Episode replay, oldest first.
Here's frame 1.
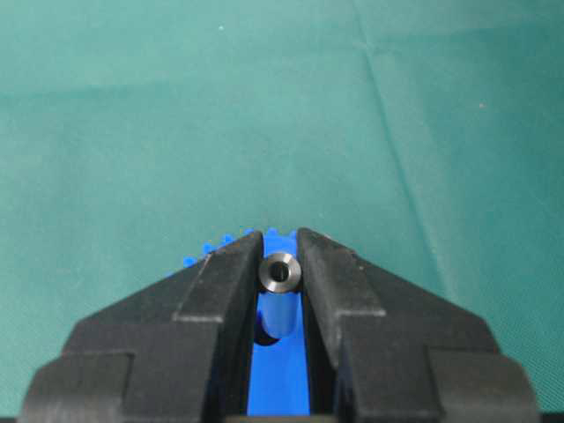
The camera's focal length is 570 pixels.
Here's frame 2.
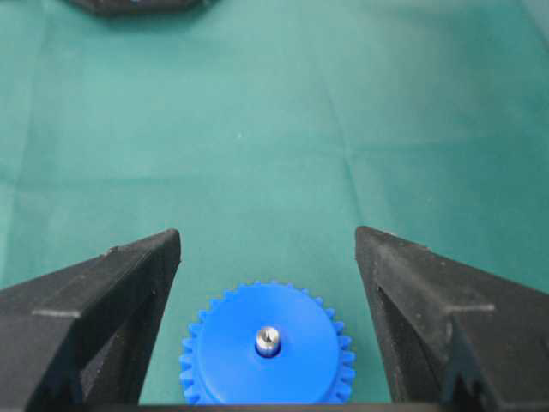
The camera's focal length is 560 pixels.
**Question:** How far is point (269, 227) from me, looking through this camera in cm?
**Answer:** 37.2 cm

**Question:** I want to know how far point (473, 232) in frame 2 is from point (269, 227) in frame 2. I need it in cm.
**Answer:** 13.6 cm

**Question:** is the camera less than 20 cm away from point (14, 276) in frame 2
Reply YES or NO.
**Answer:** NO

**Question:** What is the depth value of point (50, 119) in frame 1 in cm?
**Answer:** 28.4 cm

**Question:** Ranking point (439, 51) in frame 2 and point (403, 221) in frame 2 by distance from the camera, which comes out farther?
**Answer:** point (439, 51) in frame 2

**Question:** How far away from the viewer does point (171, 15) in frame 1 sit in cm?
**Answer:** 31.2 cm

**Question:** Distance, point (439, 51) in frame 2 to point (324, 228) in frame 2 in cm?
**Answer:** 20.8 cm

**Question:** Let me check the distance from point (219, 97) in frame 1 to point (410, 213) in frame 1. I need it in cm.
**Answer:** 11.1 cm

